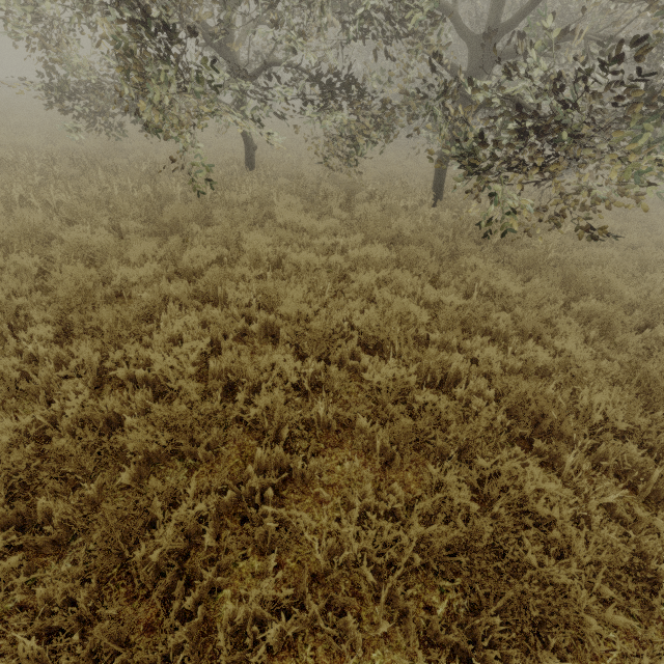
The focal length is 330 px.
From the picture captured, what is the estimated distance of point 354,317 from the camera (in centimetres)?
488

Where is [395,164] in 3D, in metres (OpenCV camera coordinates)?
(2.83, -7.44, 14.74)

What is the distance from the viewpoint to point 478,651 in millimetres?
2373

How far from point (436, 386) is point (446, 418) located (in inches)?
24.4

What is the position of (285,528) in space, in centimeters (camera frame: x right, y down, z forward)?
(-40, 172, 291)

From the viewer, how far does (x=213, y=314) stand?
4.64 meters

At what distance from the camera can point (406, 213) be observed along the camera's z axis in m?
8.84

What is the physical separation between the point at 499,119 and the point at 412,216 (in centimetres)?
291

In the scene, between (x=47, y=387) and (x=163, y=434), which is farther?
(x=47, y=387)

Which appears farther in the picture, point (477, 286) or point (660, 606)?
point (477, 286)

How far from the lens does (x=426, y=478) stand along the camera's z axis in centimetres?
310

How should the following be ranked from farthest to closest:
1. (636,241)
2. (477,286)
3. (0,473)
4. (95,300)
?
(636,241) → (477,286) → (95,300) → (0,473)

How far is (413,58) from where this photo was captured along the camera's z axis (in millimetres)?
6871

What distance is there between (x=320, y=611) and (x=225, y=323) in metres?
3.40

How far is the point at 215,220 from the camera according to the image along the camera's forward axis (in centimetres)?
794

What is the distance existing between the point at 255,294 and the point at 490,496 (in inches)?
160

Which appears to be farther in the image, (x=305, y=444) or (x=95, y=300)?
(x=95, y=300)

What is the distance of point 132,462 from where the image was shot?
2.98 m

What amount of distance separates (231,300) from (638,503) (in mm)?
5549

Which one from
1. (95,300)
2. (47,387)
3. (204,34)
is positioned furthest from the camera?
(204,34)

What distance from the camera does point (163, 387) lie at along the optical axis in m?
3.97

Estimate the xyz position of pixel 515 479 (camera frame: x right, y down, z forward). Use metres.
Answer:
(1.75, 1.41, 3.17)

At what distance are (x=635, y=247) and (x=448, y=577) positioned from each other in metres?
11.1
